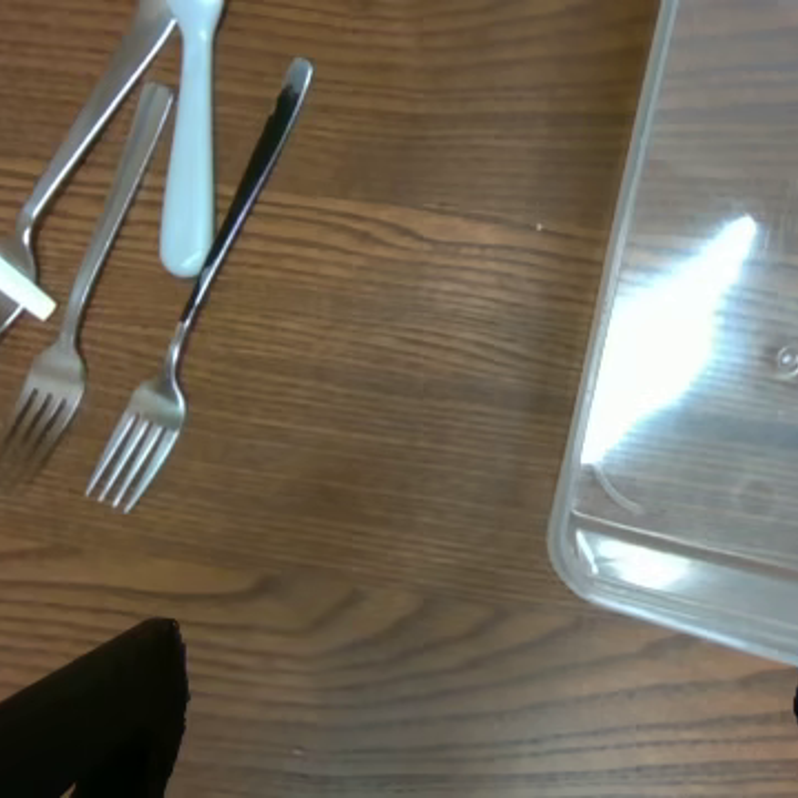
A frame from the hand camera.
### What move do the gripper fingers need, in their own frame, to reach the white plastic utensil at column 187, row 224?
Travel 12.9 centimetres to the left, 0.6 centimetres up and 23.1 centimetres forward.

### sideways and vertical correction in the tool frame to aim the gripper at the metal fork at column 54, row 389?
The in-plane displacement from the gripper axis to the metal fork at column 54, row 389 amounts to 18.6 centimetres to the left and 5.6 centimetres down.

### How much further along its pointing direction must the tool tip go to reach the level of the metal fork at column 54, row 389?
Roughly 20.1 centimetres.

